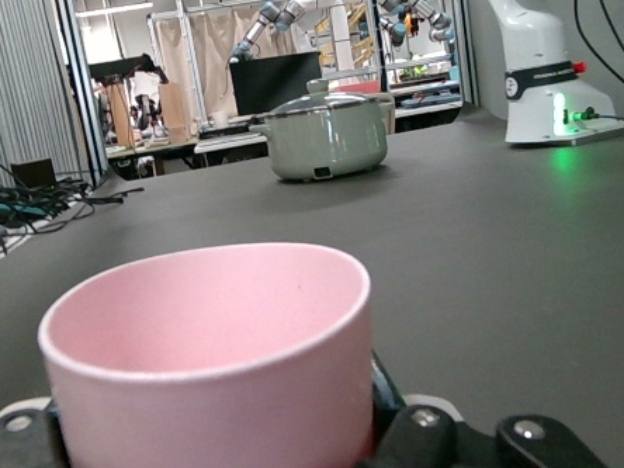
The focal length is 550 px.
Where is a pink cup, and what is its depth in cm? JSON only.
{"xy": [248, 432], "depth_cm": 8.9}
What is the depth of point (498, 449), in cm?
10.9
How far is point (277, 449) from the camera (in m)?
0.091
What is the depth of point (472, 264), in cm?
48.6
